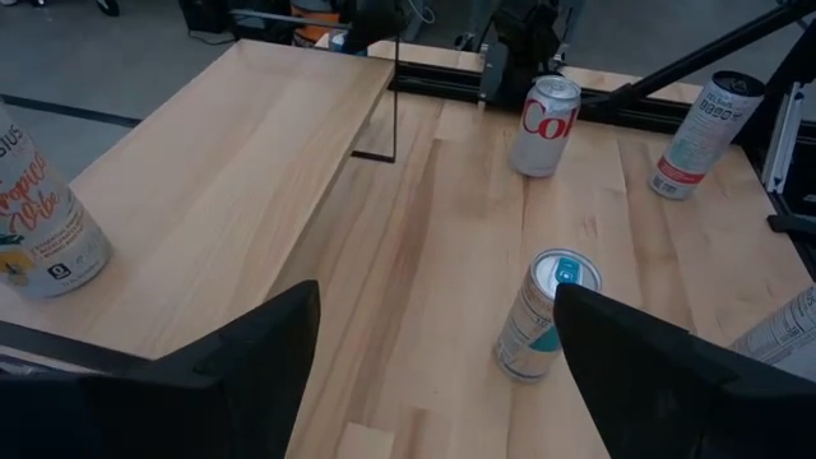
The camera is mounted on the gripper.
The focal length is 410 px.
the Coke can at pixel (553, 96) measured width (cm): 6.2
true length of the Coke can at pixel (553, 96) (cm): 13.0
